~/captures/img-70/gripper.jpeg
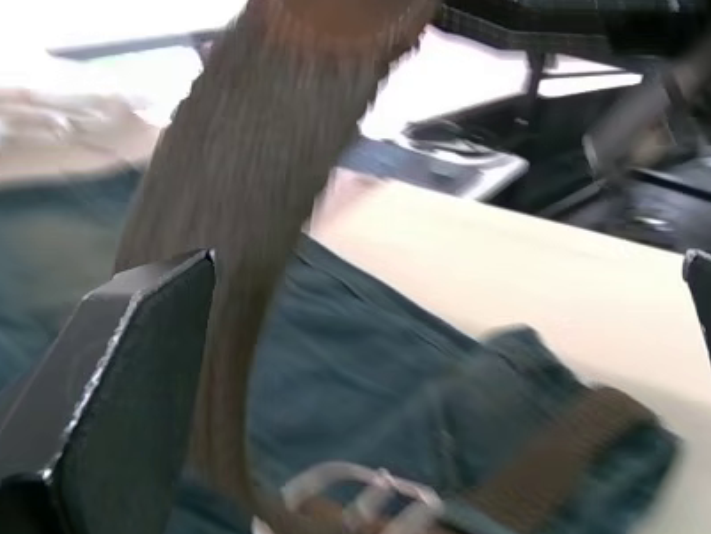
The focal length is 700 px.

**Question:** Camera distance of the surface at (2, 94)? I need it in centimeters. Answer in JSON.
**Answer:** {"value_cm": 64.4}

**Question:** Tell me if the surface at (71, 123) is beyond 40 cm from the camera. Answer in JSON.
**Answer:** {"value": true}

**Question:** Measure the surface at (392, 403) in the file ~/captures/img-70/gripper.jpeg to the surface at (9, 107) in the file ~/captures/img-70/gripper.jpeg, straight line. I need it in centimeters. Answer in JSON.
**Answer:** {"value_cm": 48.6}

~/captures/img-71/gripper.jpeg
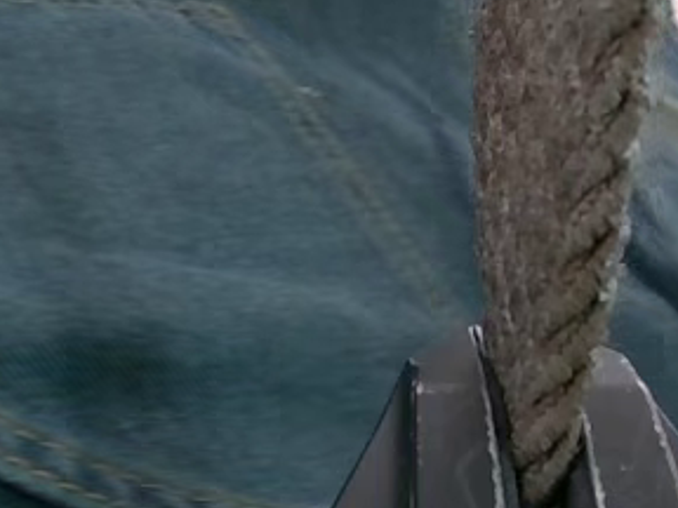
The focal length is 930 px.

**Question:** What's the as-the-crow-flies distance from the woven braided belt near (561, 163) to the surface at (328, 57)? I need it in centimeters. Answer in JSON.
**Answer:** {"value_cm": 22.7}

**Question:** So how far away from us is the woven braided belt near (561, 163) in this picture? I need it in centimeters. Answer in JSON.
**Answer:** {"value_cm": 6.7}

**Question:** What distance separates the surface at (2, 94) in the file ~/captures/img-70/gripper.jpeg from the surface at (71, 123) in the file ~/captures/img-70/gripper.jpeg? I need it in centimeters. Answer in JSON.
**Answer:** {"value_cm": 6.4}

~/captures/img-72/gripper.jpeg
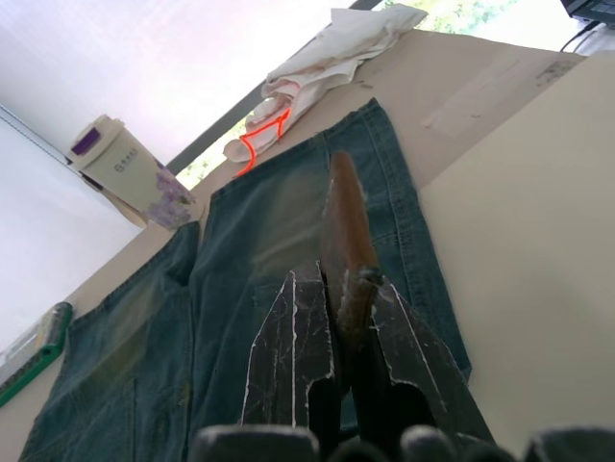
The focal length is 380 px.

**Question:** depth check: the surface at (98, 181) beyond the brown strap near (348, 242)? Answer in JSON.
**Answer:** {"value": true}

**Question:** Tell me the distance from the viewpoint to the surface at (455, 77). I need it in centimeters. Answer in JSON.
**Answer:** {"value_cm": 41.0}

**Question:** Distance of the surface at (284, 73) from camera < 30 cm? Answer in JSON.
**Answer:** {"value": false}

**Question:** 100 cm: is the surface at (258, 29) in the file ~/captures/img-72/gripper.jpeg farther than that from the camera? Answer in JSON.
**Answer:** {"value": false}

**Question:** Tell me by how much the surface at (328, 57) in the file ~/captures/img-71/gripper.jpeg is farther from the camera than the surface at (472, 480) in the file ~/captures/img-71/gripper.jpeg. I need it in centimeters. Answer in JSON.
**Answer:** {"value_cm": 22.1}

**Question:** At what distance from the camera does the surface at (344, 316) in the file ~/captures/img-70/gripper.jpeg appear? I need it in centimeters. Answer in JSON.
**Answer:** {"value_cm": 42.6}

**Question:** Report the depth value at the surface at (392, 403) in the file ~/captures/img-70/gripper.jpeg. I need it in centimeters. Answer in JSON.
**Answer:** {"value_cm": 35.1}

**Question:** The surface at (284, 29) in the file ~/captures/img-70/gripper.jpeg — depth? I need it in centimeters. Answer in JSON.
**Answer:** {"value_cm": 13.1}

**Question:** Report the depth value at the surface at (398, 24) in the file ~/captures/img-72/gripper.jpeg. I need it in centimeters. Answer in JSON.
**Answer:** {"value_cm": 52.8}

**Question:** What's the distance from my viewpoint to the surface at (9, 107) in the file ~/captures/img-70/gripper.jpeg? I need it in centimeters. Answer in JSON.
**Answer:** {"value_cm": 63.8}

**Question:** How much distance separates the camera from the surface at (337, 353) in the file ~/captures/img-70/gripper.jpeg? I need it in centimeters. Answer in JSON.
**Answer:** {"value_cm": 39.3}

